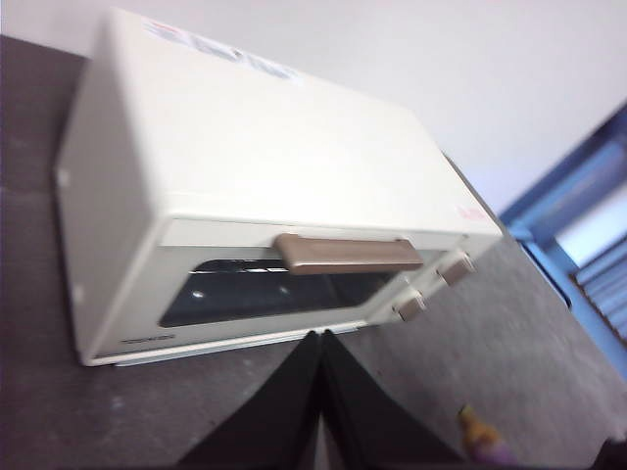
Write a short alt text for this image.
A robot gripper in front of a small white toy-like oven.
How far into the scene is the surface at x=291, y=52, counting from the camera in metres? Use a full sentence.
Seen from the camera, the surface at x=291, y=52 lies at a depth of 0.714 m.
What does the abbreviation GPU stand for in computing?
Graphics processing unit
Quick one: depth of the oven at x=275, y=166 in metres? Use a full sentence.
Measured from the camera, the oven at x=275, y=166 is 0.312 m away.
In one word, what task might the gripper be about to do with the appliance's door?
Opening
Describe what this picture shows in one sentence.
A white, box-shaped appliance with a brownish handle, a dark window and two knobs sits on a dark grey surface, with dark gripper fingers at the bottom edge.
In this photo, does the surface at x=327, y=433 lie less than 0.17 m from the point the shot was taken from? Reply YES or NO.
YES
